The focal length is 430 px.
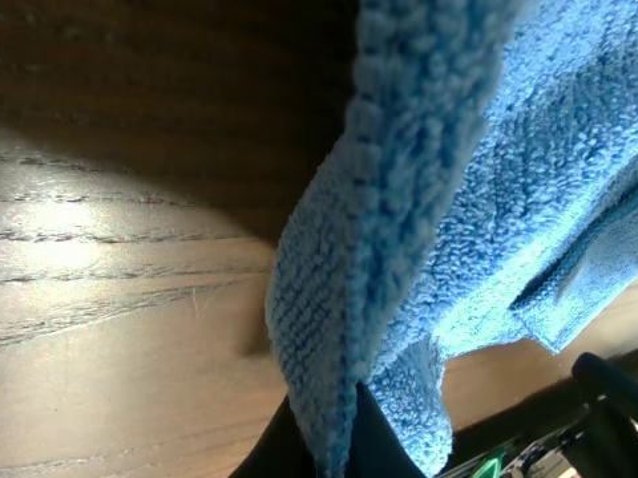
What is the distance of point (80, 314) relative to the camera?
92 mm

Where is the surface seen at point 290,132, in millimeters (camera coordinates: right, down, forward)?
(-6, -21, 86)

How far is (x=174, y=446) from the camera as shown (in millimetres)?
149

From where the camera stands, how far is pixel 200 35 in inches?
2.63

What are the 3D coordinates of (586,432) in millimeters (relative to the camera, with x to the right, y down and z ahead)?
(241, 174, 380)

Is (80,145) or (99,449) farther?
(99,449)

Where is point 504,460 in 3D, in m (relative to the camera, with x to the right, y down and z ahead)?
(0.152, 0.181, 0.347)

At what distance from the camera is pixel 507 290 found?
0.171 m

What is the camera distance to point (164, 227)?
8.7 centimetres

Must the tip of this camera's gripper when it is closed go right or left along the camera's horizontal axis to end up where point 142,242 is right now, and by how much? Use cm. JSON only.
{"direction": "left", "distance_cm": 3.6}

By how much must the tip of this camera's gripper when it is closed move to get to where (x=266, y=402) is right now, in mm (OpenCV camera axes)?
(-20, 26, 63)

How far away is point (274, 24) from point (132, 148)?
3.2cm

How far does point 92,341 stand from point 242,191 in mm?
50

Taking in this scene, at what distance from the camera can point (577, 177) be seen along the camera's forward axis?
120mm

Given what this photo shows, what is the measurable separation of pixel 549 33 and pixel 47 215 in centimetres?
10.9

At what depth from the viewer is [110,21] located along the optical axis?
0.198ft

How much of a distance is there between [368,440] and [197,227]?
54 mm

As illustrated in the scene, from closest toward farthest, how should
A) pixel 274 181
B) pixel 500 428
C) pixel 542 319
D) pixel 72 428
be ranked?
pixel 274 181
pixel 72 428
pixel 542 319
pixel 500 428

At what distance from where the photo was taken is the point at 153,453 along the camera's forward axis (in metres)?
0.145

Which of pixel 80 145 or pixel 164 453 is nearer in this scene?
pixel 80 145

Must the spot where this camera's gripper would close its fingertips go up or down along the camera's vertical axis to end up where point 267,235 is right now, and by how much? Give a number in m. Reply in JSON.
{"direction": "up", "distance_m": 0.035}

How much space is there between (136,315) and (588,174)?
0.410ft

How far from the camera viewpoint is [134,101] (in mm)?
69

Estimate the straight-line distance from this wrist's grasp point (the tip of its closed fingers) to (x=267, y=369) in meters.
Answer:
0.051

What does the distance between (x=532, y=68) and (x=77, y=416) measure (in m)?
0.144

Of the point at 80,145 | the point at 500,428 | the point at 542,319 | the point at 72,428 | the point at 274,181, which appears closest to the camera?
the point at 80,145

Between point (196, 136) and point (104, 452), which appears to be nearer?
point (196, 136)
